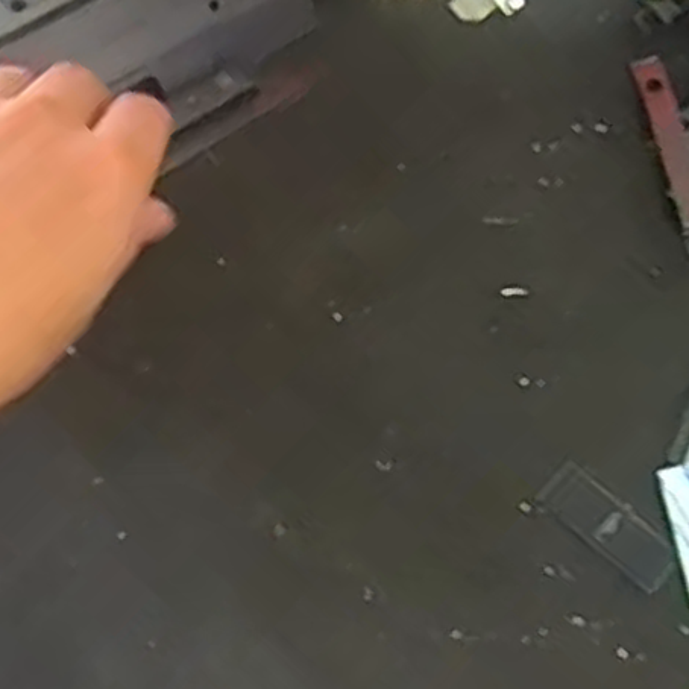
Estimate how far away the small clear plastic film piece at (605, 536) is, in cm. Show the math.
Edge pixels: (549, 477), (670, 576)
Physical size: about 5.4 cm
Size in the image = sqrt((670 - 549)^2 + (576 - 477)^2) = 156 px
Focal length: about 1020 px
Distance from the camera = focal length * physical size / size in the image = 1020 * 5.4 / 156 = 35.3 cm
